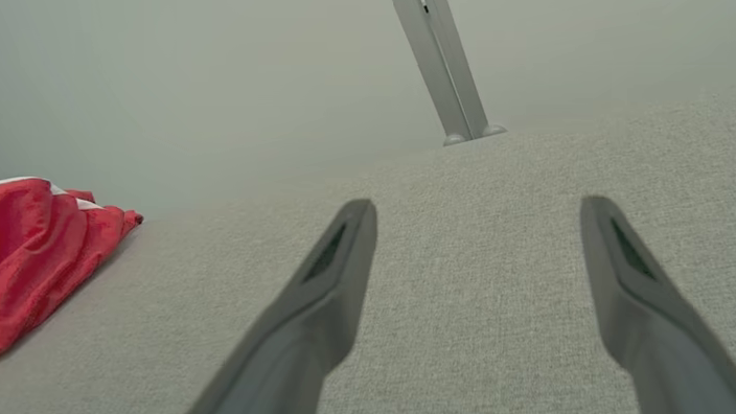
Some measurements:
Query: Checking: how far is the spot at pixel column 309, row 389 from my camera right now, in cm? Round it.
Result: 8 centimeters
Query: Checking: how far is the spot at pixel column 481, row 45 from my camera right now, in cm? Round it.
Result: 71 centimeters
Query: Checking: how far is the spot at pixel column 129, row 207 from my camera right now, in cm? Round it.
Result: 113 centimeters
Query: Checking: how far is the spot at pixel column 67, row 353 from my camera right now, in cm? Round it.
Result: 45 centimeters
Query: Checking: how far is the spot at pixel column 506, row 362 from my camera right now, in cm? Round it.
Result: 24 centimeters
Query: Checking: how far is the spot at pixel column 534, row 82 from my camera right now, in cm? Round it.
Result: 71 centimeters
